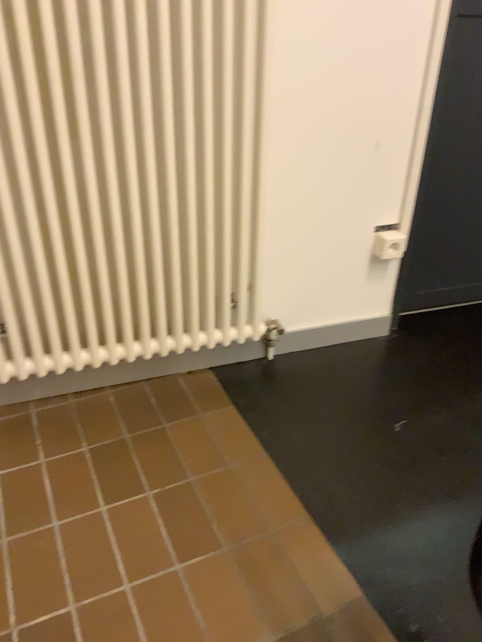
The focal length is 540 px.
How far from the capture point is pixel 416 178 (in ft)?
5.21

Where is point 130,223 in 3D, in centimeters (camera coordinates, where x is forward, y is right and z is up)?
(132, -27, 24)

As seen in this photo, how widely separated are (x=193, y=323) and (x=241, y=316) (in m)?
0.14

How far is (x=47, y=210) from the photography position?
127 cm

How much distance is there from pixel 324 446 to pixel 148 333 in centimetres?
56

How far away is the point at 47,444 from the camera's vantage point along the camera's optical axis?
54.1 inches

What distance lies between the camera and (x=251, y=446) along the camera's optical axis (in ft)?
4.55

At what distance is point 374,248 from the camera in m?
1.67

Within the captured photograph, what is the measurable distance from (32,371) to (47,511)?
1.27 feet

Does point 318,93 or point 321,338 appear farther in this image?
point 321,338

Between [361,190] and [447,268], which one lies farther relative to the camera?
[447,268]

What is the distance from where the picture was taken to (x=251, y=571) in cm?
107

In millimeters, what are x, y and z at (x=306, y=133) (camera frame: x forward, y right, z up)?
(1422, 170, 494)

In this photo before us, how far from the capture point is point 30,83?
1106 mm

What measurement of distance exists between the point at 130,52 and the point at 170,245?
18.1 inches

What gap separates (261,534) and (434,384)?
2.54ft

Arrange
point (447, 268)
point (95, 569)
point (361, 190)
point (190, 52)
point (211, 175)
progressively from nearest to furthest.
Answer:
point (95, 569) < point (190, 52) < point (211, 175) < point (361, 190) < point (447, 268)

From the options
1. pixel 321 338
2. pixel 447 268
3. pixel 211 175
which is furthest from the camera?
pixel 447 268

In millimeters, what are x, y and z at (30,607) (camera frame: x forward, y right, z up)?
(1005, -397, -540)

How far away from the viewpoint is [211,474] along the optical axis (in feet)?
4.27

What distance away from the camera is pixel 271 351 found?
1.71 metres

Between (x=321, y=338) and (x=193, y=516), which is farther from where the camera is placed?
(x=321, y=338)

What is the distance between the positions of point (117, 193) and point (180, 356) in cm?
54
